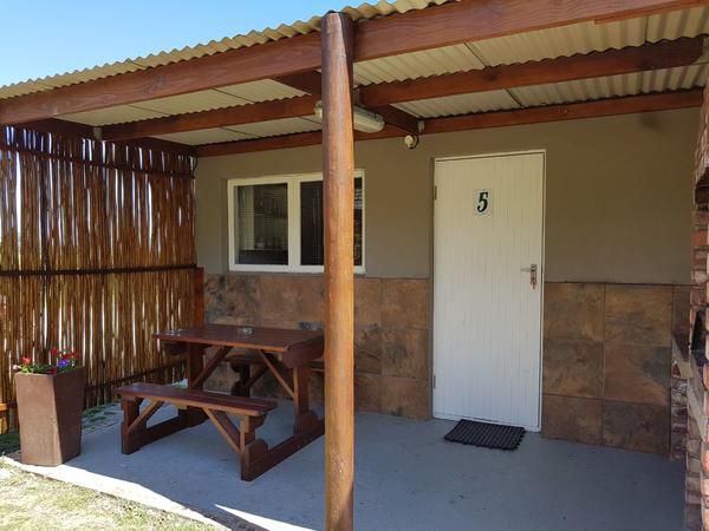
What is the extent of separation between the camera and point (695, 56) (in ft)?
9.37

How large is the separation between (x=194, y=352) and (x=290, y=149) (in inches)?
84.3

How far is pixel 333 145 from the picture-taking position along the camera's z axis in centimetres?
246

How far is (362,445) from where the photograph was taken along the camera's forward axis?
412cm

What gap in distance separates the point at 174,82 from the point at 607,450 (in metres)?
3.91

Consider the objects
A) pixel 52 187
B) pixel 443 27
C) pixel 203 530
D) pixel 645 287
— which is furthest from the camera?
pixel 52 187

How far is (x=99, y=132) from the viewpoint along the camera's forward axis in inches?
194

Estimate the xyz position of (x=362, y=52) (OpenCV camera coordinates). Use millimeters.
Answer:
(37, -1021, 2578)

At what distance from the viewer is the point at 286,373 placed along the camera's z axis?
464cm

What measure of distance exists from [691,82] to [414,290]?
98.7 inches

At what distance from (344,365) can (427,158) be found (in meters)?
2.64

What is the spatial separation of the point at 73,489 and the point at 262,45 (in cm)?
293

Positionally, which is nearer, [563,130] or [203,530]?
[203,530]

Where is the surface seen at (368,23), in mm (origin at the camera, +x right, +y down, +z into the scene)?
(64, -1152, 2555)

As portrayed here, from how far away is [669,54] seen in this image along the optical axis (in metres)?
2.89

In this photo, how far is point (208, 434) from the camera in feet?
14.4

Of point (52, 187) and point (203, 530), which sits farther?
point (52, 187)

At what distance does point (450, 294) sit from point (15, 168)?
374cm

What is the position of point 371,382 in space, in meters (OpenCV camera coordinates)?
(0.16, 1.07, 4.91)

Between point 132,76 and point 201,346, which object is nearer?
point 132,76

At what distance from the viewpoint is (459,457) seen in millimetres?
3895

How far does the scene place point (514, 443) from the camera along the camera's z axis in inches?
162

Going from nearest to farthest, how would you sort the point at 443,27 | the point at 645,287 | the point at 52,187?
the point at 443,27 < the point at 645,287 < the point at 52,187
